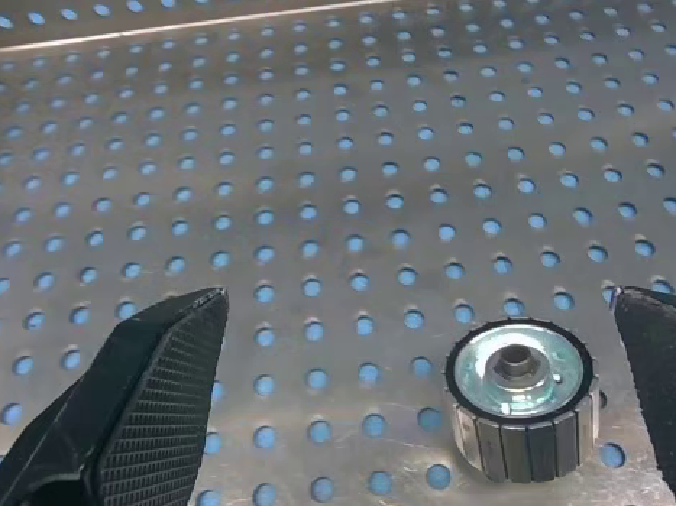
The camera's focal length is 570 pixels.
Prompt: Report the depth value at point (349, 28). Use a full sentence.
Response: Point (349, 28) sits 0.276 m from the camera.

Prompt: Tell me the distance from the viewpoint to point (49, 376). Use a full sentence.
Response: By my estimate, point (49, 376) is 0.189 m from the camera.

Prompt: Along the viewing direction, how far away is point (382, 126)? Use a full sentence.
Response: The image puts point (382, 126) at a depth of 0.238 m.

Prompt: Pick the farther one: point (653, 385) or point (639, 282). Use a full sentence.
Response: Comparing point (639, 282) and point (653, 385), the more distant object is point (639, 282).

